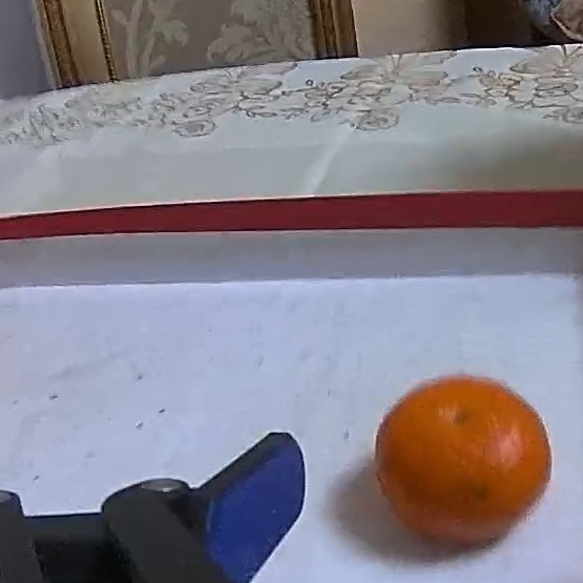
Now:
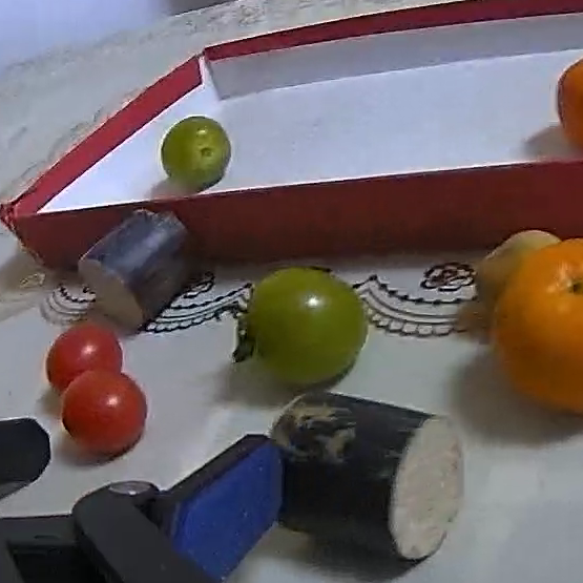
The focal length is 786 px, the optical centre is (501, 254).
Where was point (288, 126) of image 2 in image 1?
[34, 371]
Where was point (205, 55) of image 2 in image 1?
out of view
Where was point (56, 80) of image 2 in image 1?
out of view
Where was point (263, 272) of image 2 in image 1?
out of view
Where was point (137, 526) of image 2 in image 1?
on the gripper
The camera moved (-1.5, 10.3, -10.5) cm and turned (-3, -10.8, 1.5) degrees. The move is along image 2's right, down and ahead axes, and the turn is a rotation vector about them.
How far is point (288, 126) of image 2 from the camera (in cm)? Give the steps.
In image 1: (34, 371)
Lens distortion: too large to triangulate
Depth ≈ 40.1 cm
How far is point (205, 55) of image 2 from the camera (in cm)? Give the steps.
In image 1: out of view, so can't triangulate
Depth ≈ 45.0 cm
